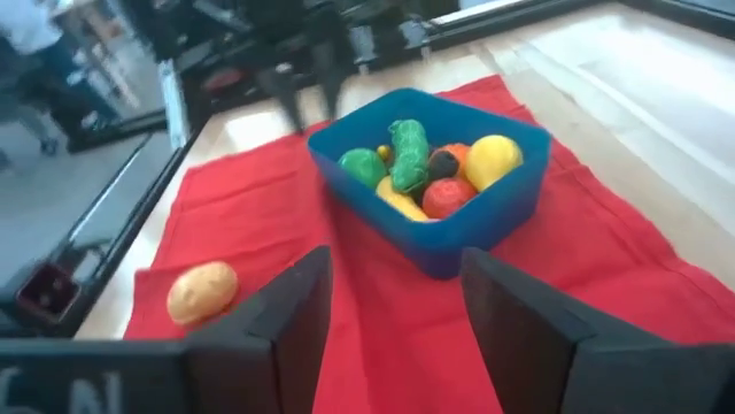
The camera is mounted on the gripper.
1. Interpolating halfway from the blue tupperware toward the tan potato, is the new point to the right or left of where you started?
left
2. In the camera view, does sliding the tan potato away from the blue tupperware mean moving it right or left?
left
